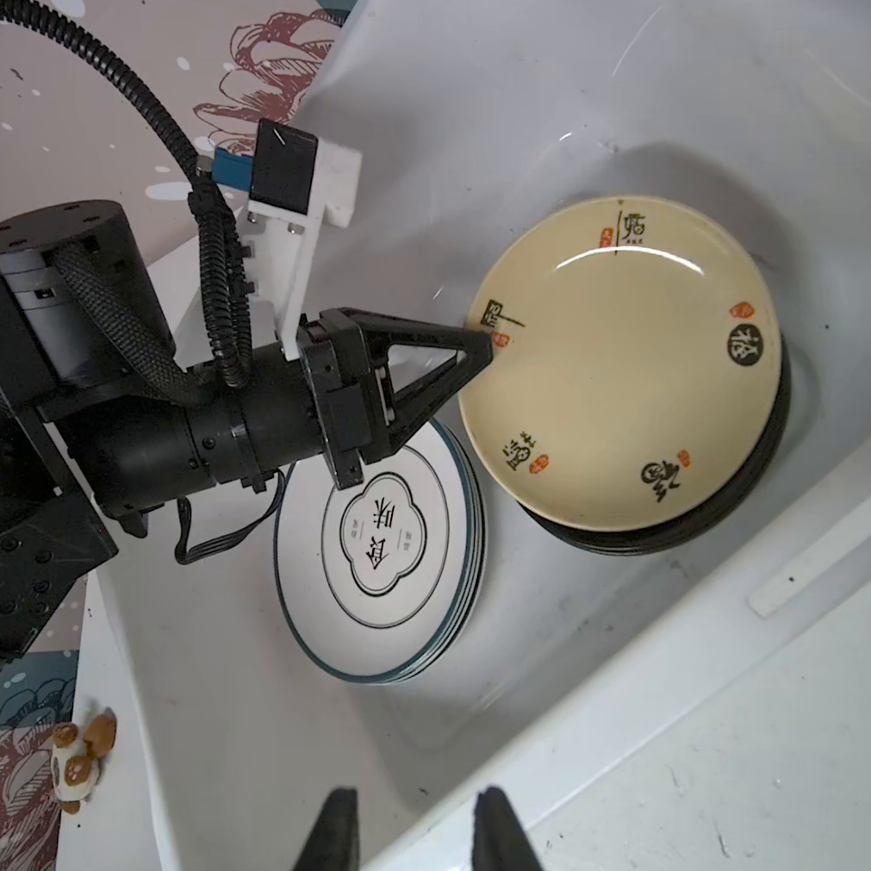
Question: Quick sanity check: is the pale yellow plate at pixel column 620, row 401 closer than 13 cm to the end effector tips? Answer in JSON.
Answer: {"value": false}

